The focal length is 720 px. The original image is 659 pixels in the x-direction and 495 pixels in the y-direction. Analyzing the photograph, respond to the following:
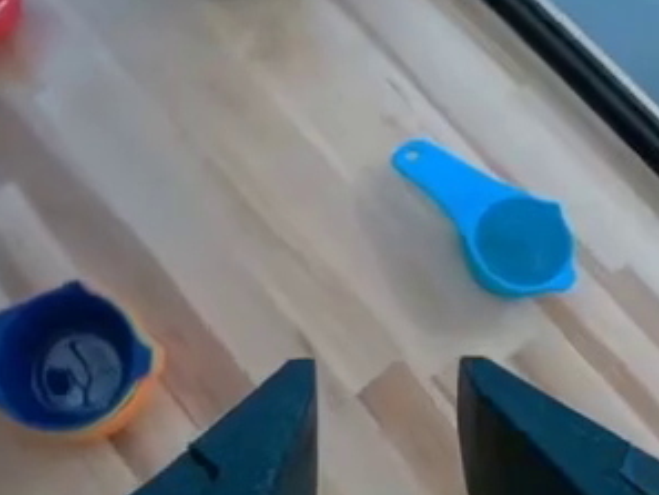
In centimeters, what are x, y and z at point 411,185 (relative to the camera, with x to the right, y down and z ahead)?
(5.7, -4.3, 50.2)

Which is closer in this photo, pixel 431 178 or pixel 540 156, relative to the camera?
pixel 431 178

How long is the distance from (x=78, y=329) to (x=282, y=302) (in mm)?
126

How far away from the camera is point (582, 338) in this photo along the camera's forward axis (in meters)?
0.473

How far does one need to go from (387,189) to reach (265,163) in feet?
0.283

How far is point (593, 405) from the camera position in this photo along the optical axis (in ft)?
1.502

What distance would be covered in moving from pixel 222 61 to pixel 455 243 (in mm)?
213

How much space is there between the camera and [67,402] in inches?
16.06

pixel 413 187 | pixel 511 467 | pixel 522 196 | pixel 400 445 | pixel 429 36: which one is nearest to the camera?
pixel 511 467

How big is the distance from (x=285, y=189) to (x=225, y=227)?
49 millimetres

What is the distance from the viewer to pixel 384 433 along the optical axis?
440 millimetres

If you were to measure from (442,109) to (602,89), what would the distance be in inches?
4.69

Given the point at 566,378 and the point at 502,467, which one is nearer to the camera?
the point at 502,467

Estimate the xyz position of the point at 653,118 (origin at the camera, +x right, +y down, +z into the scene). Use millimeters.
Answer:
(235, -93, 521)

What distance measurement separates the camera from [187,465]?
0.070m

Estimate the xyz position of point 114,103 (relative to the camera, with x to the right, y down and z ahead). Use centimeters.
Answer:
(-15.0, -10.1, 50.5)

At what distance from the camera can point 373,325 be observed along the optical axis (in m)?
0.464

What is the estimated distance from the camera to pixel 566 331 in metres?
0.473

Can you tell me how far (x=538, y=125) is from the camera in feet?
1.732

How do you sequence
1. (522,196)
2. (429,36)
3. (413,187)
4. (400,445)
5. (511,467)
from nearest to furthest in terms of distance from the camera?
(511,467)
(400,445)
(522,196)
(413,187)
(429,36)

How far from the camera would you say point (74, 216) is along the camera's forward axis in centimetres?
47.3

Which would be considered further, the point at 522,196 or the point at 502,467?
the point at 522,196

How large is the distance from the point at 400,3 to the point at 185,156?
0.680 feet
